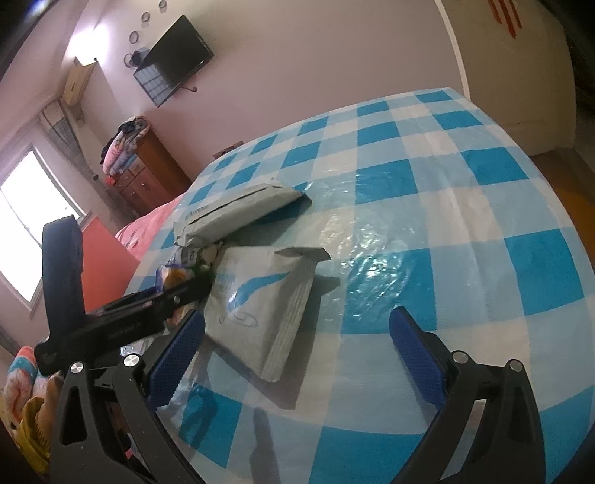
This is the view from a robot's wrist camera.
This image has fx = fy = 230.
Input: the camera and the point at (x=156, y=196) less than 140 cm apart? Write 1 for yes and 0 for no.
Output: 0
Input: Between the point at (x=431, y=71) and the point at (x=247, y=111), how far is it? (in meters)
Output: 1.235
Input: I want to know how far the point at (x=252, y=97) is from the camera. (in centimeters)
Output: 128.9
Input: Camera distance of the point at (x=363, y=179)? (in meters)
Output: 0.212
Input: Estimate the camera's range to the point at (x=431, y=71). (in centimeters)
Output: 83.2
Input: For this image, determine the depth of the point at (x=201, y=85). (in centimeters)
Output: 124.5
